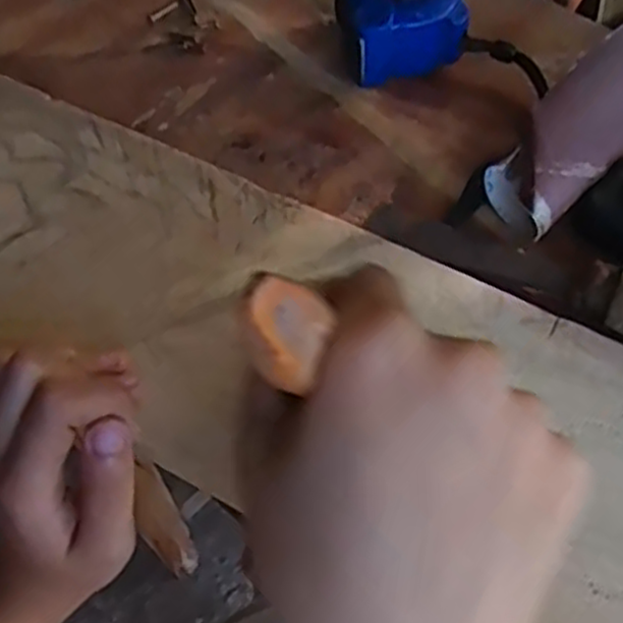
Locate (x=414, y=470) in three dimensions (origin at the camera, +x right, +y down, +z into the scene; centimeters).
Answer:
(2.2, 3.4, 16.2)

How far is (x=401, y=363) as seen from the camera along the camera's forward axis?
16.8 cm

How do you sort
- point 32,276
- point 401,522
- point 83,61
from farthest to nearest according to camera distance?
point 83,61, point 32,276, point 401,522

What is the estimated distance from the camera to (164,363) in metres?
0.300

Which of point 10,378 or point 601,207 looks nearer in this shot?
point 10,378

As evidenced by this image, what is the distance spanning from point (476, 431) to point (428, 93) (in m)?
0.275

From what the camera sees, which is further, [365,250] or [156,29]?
[156,29]

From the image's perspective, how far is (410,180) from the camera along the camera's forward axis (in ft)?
1.212

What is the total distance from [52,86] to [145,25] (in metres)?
0.063

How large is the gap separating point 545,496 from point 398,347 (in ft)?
0.162

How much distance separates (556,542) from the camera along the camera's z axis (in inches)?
6.96

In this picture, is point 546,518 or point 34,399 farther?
point 34,399

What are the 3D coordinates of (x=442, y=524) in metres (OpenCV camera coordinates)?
(0.028, 0.046, 0.161)

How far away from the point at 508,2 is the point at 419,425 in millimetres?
350

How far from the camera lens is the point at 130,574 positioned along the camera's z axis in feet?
3.563

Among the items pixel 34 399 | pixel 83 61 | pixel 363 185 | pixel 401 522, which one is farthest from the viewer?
pixel 83 61

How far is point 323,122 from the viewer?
15.25 inches

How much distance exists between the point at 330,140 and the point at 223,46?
9.0cm

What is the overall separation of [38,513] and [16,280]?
0.104 metres

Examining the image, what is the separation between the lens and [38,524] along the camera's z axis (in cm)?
27.7

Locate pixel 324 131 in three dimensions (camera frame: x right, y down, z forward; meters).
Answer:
(0.007, -0.090, 0.385)

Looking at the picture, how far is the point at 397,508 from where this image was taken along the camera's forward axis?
0.528 ft

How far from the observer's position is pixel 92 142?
367 millimetres
